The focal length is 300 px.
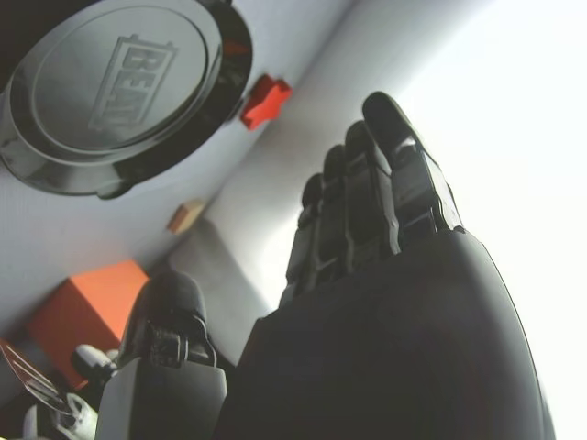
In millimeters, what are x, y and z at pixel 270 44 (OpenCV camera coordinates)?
(-35, -153, 244)

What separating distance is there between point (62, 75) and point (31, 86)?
1.4 cm

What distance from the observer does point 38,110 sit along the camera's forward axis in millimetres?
147

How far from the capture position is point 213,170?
14.47 inches

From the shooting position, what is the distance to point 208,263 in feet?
1.720

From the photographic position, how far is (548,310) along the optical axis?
1.267ft

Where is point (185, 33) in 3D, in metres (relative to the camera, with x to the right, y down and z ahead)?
(-0.074, -0.115, 0.172)

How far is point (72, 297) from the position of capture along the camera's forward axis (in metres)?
0.334

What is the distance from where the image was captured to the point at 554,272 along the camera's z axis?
362mm

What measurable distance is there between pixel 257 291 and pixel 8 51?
1.482ft

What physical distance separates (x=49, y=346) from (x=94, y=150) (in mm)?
298

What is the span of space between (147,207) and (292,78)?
0.682ft

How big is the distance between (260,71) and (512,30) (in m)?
0.230

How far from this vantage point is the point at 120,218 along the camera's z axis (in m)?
0.308

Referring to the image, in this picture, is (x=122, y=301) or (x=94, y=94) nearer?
(x=94, y=94)

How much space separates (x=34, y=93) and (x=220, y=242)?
368 mm

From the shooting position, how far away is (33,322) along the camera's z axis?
1.147 ft

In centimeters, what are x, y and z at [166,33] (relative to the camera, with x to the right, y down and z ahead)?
(-8.0, -10.9, 16.3)

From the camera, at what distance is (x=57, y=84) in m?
0.144

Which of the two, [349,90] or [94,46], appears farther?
[349,90]

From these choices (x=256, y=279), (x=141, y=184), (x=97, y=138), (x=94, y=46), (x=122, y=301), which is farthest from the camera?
(x=256, y=279)

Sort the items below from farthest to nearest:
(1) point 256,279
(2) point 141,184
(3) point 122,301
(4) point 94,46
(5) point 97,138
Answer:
(1) point 256,279, (3) point 122,301, (2) point 141,184, (5) point 97,138, (4) point 94,46

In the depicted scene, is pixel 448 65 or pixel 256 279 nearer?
pixel 448 65
